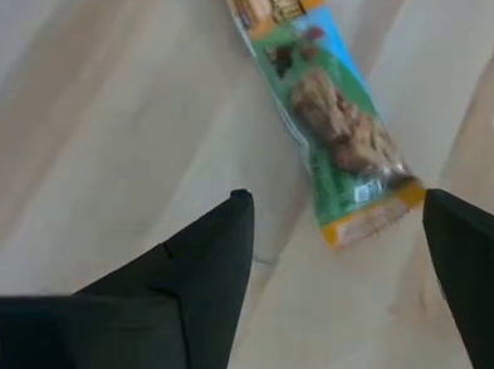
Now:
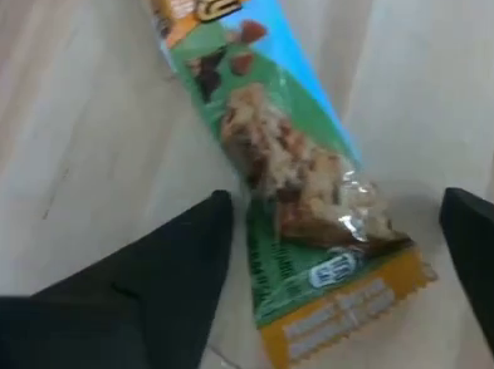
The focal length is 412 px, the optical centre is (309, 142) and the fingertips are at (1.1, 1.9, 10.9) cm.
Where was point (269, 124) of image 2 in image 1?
[329, 94]
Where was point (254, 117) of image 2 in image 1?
[318, 88]
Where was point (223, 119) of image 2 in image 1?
[294, 88]
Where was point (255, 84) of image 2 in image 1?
[319, 67]
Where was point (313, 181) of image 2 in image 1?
[358, 132]
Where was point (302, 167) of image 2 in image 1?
[351, 123]
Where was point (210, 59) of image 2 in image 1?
[284, 49]
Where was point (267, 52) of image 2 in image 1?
[325, 46]
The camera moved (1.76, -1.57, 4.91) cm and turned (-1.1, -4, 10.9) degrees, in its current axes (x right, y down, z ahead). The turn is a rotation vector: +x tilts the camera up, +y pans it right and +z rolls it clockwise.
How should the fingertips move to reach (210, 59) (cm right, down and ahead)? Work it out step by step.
Same point in image 1: (284, 49)
Lens distortion: small
Corrected for the turn = (284, 49) rotated by (1.1, 4, -10.9) degrees = (295, 45)
Shift in x = 295 - 210 = 85 px
Pixels from centre = 295 - 309 = -14 px
Depth = (focal length * move right - pixels from centre * move ahead) / shift = (412 * 1.76 - (-14) * 4.91) / 85 = (725.12 - (-68.74)) / 85 = 793.86 / 85 = 9.3 cm
Right of the camera = (x - centre x) * depth / focal length = (210 - 309) * 9.3 / 412 = -2.2 cm
Down from the camera = (y - centre y) * depth / focal length = (59 - 142) * 9.3 / 412 = -1.9 cm
Offset = (right, down, depth) - fingertips = (-2.2, -1.9, 9.3) - (1.1, 1.9, 10.9) = (-3.3, -3.8, -1.6) cm
If I closed now, would that point be between the fingertips? no
